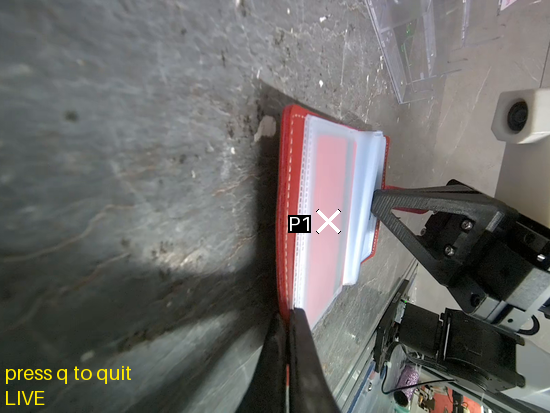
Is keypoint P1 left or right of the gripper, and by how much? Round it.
Right by 2 centimetres
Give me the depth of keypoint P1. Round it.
11 centimetres
